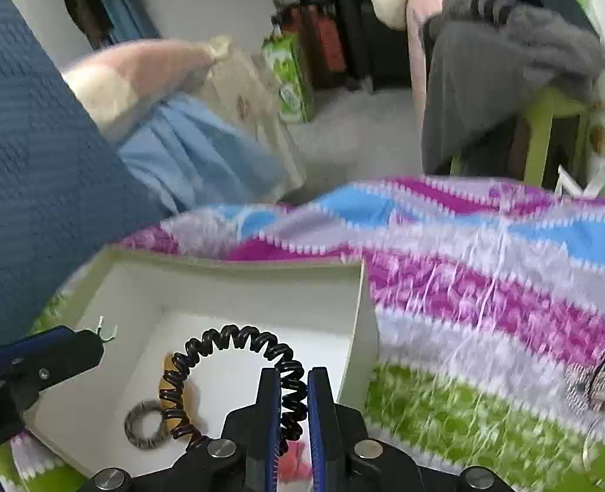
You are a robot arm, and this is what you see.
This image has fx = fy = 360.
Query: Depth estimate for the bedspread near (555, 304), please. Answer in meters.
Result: 0.265 meters
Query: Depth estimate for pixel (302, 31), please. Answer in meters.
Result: 1.373 meters
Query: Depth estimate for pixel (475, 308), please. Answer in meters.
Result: 0.278 meters
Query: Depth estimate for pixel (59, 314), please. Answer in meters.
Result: 0.254 meters
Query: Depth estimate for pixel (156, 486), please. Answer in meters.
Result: 0.062 meters
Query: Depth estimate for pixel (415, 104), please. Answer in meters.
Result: 1.139 meters
